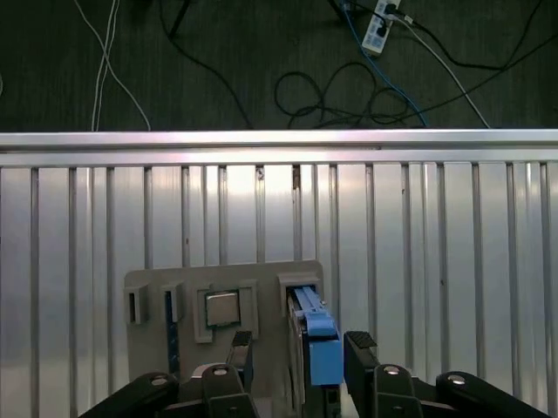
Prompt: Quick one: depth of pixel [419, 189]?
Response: 380 millimeters.

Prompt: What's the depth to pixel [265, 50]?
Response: 1229 millimeters.

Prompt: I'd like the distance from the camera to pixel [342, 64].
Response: 1237 millimeters.

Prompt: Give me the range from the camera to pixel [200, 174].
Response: 373 millimeters.

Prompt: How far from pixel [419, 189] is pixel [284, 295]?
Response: 191 millimeters.

